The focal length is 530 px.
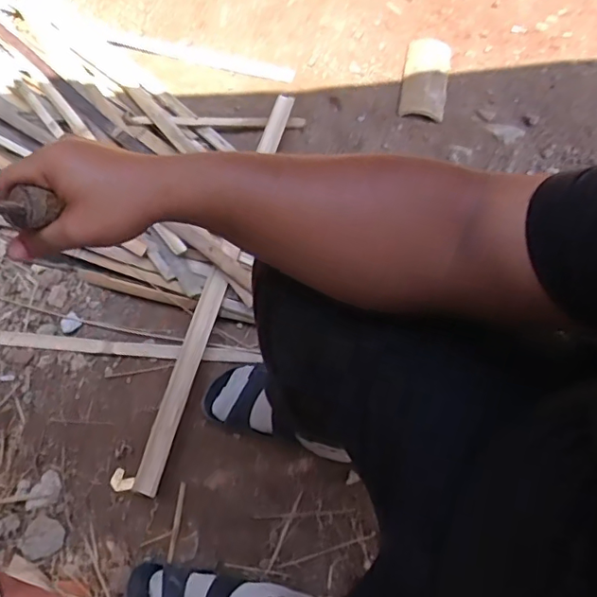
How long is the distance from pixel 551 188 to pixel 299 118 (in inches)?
29.56

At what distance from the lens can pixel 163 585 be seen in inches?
27.56

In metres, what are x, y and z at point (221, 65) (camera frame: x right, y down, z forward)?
(-0.160, -0.483, 1.073)

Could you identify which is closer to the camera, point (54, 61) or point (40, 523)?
point (40, 523)

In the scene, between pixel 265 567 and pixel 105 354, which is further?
pixel 105 354

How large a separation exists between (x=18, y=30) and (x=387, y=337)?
1086 mm

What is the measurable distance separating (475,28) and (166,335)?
0.907 meters

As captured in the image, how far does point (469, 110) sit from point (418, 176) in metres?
0.766

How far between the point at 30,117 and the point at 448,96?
79.3 cm

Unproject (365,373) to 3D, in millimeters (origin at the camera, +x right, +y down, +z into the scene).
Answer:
(52, 58, 431)

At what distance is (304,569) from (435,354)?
49.2cm

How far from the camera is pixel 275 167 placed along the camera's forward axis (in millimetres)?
382

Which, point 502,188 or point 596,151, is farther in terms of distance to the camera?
point 596,151

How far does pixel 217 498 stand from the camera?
786 mm

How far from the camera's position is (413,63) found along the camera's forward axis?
1.065 m

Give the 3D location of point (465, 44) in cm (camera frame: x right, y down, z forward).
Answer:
(34.7, -53.0, 112.0)

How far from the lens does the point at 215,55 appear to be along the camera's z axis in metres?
1.050

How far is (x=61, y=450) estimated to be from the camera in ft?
2.615

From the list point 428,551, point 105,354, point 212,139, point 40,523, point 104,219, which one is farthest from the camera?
point 212,139

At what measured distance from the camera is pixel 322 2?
45.77 inches

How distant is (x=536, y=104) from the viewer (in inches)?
41.80

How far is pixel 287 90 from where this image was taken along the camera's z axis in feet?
3.567

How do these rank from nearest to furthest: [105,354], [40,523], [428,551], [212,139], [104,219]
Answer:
[104,219], [428,551], [40,523], [105,354], [212,139]
